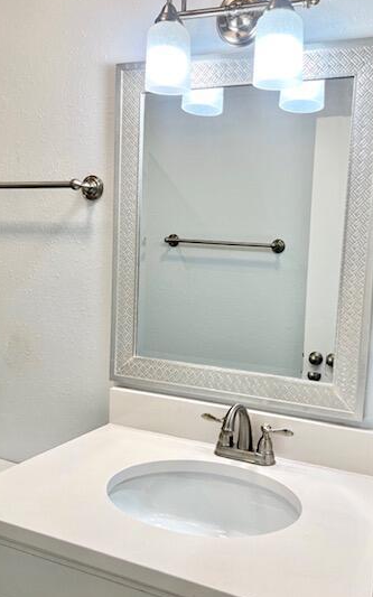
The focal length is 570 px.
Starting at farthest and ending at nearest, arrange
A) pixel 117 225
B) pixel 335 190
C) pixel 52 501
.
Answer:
1. pixel 117 225
2. pixel 335 190
3. pixel 52 501

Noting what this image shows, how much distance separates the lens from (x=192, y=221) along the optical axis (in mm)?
1336

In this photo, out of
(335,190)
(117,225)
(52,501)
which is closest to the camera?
(52,501)

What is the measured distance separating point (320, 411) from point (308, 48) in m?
0.75

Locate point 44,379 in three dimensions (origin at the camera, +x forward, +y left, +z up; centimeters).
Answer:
(156, 39, -22)

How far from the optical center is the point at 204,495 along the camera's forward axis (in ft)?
3.93

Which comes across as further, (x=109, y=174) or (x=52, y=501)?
(x=109, y=174)

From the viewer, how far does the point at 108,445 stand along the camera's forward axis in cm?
126

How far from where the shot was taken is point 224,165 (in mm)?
1293

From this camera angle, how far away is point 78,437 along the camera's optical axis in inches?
55.4

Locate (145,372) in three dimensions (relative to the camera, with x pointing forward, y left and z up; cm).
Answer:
(139, 10, -18)

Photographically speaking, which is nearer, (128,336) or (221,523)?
(221,523)

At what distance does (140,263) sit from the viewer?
139 centimetres

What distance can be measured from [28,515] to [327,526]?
50cm

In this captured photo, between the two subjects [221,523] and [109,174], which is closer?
[221,523]

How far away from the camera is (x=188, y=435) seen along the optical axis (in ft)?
4.35

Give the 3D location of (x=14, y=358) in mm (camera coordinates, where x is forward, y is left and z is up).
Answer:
(1605, 492, -172)

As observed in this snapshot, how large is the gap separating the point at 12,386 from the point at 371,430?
3.22ft

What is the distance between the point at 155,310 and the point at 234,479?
0.44 meters

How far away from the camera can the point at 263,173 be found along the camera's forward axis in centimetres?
126

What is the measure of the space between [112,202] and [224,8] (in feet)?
1.66

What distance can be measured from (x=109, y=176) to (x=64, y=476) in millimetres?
734

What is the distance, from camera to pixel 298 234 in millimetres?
1229
